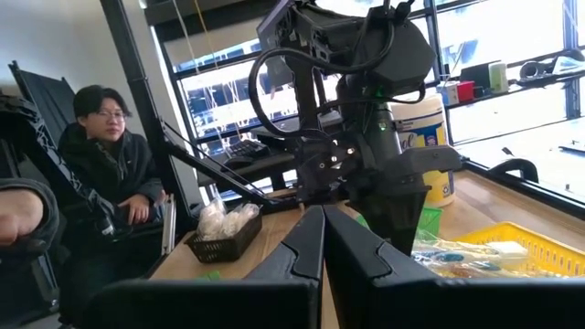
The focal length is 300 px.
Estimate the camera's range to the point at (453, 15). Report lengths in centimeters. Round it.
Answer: 328 cm
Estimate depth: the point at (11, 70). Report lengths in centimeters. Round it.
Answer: 206 cm
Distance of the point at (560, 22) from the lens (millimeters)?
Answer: 3237 mm
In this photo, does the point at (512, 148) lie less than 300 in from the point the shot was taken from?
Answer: Yes
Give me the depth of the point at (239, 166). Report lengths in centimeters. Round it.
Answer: 106 cm
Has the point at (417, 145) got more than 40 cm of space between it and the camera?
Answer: Yes
